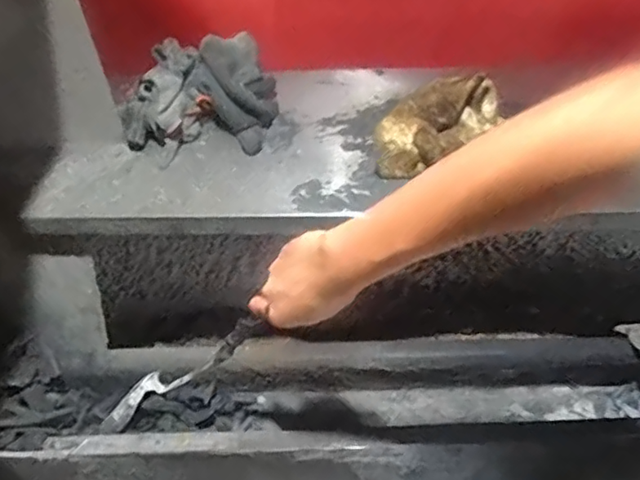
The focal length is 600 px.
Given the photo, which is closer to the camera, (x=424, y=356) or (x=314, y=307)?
(x=314, y=307)

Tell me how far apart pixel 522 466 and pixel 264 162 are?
1.671 feet

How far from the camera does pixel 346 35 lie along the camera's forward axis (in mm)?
1253

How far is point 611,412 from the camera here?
2.590ft

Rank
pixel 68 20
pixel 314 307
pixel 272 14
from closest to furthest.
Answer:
pixel 314 307
pixel 68 20
pixel 272 14

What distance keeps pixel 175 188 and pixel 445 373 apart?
1.380ft

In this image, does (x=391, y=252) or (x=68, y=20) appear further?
(x=68, y=20)

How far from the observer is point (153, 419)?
78.8 centimetres

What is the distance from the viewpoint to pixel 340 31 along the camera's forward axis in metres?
1.256

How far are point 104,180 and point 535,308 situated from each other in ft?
2.153

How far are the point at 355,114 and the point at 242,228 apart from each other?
24.5 centimetres

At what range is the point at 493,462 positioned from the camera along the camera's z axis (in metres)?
0.744

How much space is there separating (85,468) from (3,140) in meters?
0.440

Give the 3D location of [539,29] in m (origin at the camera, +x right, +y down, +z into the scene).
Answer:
(0.333, -0.320, 0.907)

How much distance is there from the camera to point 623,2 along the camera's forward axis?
697 mm

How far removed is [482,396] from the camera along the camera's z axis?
0.824 meters

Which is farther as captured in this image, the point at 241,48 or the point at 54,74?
the point at 241,48

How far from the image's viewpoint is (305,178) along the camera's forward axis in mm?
760

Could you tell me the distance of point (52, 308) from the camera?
0.826 m

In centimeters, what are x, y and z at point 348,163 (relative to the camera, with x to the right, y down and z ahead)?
(3.8, -9.8, 77.5)

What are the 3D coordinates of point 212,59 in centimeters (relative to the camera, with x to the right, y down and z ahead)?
(-14.5, -24.4, 81.7)

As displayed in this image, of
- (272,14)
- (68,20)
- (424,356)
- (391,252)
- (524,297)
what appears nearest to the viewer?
(391,252)

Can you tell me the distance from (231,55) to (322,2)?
18.20 inches
